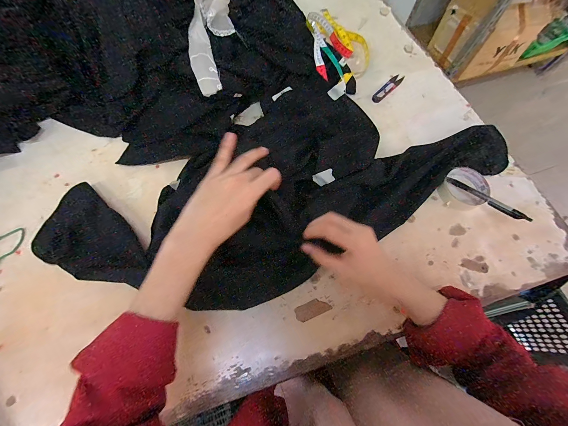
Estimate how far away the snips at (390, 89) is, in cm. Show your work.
Edge pixels: (373, 102), (403, 76)
Physical size parallel to the image plane: about 9.4 cm
Size in pixels = sqrt((403 - 373)^2 + (102 - 76)^2) = 40 px
Focal length: about 240 px
Depth = focal length * physical size / size in pixels = 240 * 9.4 / 40 = 56.4 cm
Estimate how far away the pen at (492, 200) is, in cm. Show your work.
Edge pixels: (446, 178), (530, 221)
Physical size parallel to the image plane: about 17.0 cm
Size in pixels = sqrt((530 - 446)^2 + (221 - 178)^2) = 94 px
Depth = focal length * physical size / size in pixels = 240 * 17.0 / 94 = 43.4 cm
